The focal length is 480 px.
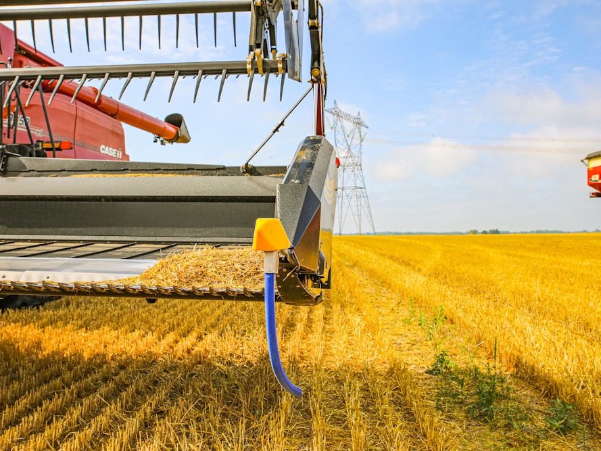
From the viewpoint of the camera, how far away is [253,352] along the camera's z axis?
3541 mm

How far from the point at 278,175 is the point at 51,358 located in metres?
2.00

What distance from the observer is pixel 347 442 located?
7.20 feet

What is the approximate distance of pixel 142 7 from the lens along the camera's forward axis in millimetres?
3200

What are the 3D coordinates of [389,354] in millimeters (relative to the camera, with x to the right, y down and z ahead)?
(637, 923, 3413)

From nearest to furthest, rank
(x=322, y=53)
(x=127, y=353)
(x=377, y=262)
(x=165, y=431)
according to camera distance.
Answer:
(x=165, y=431)
(x=322, y=53)
(x=127, y=353)
(x=377, y=262)

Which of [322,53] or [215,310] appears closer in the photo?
[322,53]

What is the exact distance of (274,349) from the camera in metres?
1.41

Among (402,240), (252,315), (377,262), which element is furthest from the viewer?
(402,240)

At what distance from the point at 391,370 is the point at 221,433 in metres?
1.34

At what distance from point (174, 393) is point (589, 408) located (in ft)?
7.23

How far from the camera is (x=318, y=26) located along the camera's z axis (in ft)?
8.69

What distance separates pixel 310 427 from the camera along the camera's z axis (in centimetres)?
235

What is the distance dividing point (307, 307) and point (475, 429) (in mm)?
3149

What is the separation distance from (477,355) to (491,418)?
1.17m

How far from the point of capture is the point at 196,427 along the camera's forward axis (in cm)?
228

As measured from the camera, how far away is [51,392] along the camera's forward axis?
2.64m

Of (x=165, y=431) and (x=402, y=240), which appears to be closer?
(x=165, y=431)

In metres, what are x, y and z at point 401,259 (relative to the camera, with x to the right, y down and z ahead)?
(2.53, 0.84, 11.90)

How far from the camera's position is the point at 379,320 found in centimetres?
466

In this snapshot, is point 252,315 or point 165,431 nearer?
point 165,431

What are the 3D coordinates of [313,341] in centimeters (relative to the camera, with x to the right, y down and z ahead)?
(10, 94, 387)

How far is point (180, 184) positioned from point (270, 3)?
126 cm
